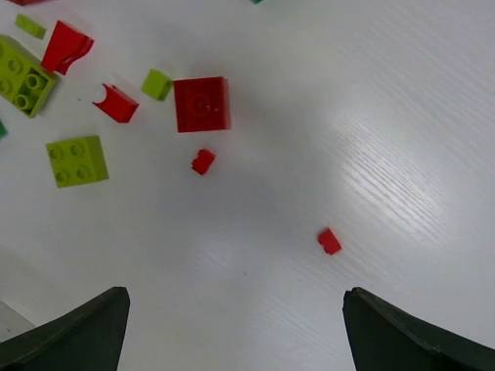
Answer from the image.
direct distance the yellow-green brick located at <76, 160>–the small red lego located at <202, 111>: 9.6 centimeters
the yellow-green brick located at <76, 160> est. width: 3.6 centimeters
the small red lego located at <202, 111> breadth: 3.4 centimeters
